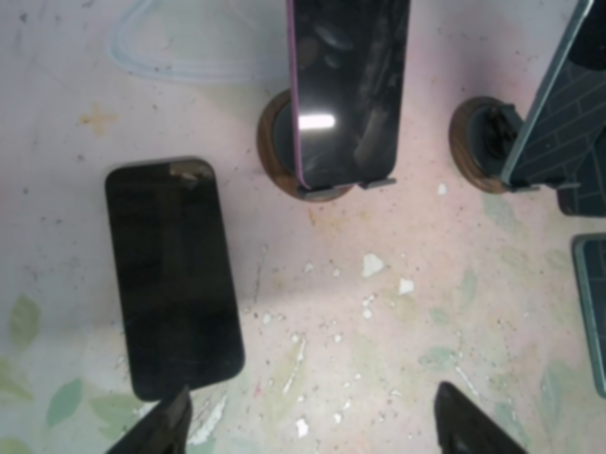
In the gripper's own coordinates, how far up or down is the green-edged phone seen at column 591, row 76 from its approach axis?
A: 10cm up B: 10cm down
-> A: 10cm up
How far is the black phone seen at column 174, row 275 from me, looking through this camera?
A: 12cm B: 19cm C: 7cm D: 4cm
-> B: 19cm
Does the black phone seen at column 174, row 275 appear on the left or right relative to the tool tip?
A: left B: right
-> A: left
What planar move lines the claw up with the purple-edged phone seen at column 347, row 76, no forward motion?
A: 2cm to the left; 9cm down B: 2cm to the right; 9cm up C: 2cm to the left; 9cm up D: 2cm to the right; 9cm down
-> B: 2cm to the right; 9cm up
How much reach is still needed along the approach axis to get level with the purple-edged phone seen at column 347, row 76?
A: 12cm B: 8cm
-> A: 12cm
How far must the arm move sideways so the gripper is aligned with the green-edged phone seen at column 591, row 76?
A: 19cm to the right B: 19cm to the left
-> A: 19cm to the right
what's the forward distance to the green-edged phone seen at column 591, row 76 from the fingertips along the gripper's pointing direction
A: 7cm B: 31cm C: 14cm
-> C: 14cm
